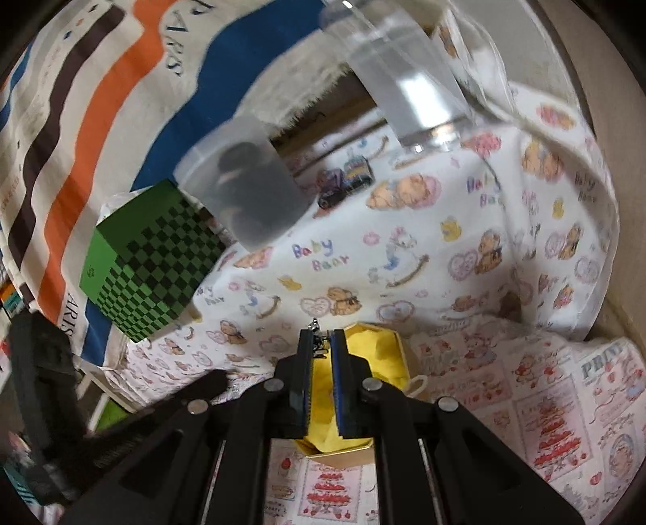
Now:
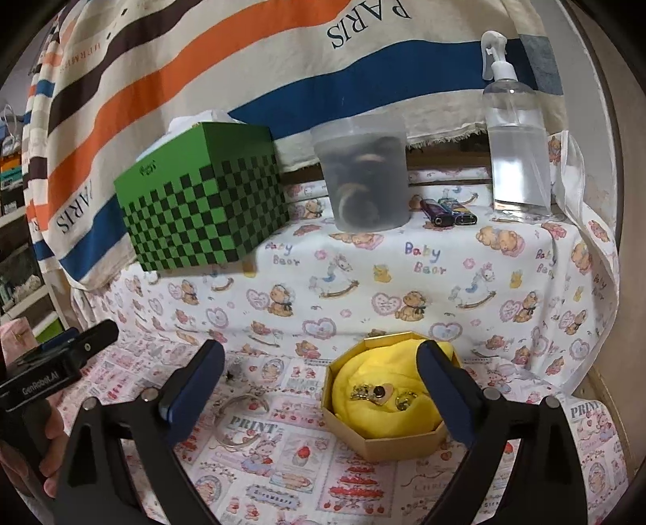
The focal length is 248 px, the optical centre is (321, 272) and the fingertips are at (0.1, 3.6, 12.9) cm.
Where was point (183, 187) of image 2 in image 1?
[115, 278]
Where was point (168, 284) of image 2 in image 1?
[158, 345]
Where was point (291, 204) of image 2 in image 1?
[220, 234]
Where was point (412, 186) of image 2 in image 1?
[312, 164]
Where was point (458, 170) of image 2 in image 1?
[354, 121]
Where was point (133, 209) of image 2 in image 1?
[101, 302]
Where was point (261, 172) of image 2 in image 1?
[173, 226]
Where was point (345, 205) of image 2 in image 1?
[234, 231]
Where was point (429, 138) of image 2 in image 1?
[295, 111]
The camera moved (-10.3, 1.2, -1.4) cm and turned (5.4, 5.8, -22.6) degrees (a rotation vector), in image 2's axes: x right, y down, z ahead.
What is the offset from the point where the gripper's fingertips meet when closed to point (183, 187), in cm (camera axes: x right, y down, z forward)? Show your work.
In image 1: (115, 278)
Lens distortion: too large to triangulate
Depth by eye ≈ 19.4 cm
Right of the camera ≈ -12.8 cm
Down from the camera ≈ -7.8 cm
From the fingertips = (right, down, depth) − fingertips = (-12.8, -7.8, 19.4) − (0.1, 3.6, 12.9) = (-12.9, -11.4, 6.5) cm
If I closed now, would that point be between the fingertips? no
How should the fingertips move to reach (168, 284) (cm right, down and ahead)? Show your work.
In image 1: (158, 345)
Lens distortion: too large to triangulate
Depth by eye ≈ 28.9 cm
Right of the camera ≈ -20.7 cm
Down from the camera ≈ 1.6 cm
From the fingertips = (right, down, depth) − fingertips = (-20.7, 1.6, 28.9) − (0.1, 3.6, 12.9) = (-20.8, -2.0, 16.0) cm
If I closed now, would that point be between the fingertips? no
